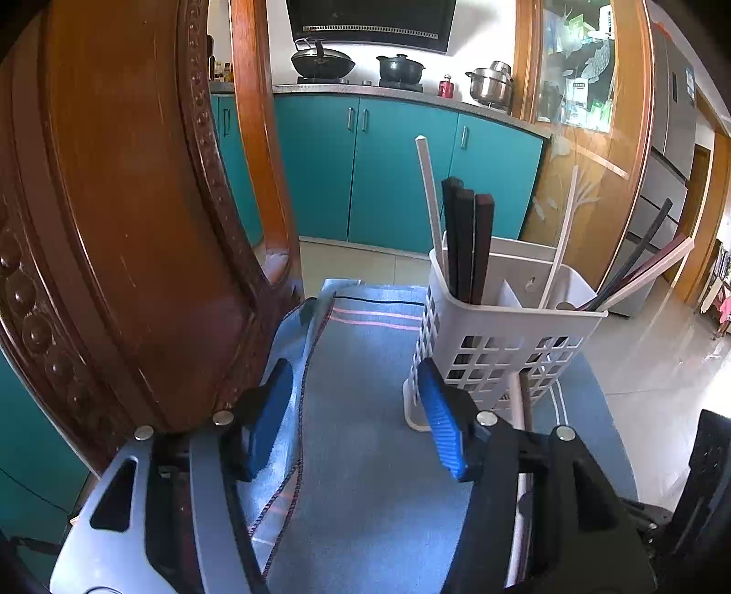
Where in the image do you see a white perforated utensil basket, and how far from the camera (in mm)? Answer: (502, 347), 161 mm
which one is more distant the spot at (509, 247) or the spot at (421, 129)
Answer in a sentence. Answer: The spot at (421, 129) is more distant.
